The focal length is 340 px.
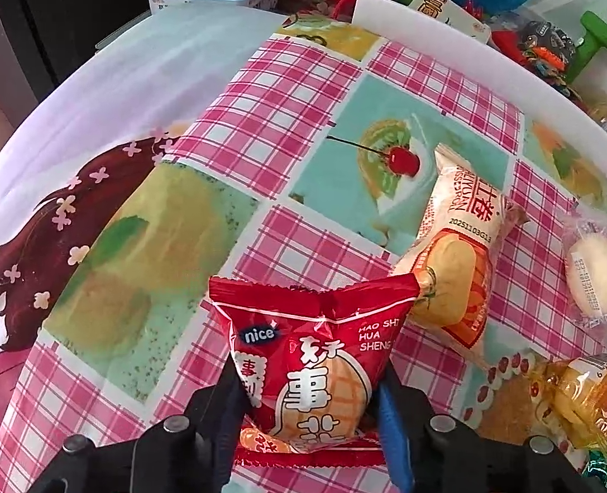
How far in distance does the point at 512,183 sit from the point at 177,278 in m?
0.21

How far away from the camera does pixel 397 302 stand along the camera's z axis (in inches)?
3.68

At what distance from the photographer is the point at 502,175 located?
20.0 centimetres

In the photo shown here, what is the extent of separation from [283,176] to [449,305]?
0.341 ft

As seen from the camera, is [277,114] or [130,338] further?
[277,114]

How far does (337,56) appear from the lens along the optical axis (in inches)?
8.50

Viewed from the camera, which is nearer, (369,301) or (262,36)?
(369,301)

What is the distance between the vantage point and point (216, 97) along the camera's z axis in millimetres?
197

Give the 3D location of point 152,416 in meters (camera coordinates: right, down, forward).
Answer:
(-0.067, 0.073, 0.127)

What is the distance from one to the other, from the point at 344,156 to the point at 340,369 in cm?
12.8

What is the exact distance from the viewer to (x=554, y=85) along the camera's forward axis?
327mm

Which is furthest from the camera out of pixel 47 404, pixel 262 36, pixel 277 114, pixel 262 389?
pixel 262 36

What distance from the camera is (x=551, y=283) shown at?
0.587 feet

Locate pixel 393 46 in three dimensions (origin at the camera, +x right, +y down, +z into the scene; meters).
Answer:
(0.070, -0.159, 0.232)

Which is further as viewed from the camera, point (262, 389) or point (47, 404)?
point (47, 404)

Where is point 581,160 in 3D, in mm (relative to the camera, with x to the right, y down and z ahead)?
(241, -81, 221)

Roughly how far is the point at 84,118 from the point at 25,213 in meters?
0.07

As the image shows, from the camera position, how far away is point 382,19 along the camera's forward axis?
25.9cm

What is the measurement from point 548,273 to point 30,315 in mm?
304

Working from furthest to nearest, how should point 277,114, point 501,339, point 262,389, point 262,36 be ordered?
point 262,36, point 277,114, point 501,339, point 262,389

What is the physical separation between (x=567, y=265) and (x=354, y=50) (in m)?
0.20

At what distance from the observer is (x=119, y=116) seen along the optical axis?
0.19m

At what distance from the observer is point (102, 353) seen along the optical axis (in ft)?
0.44
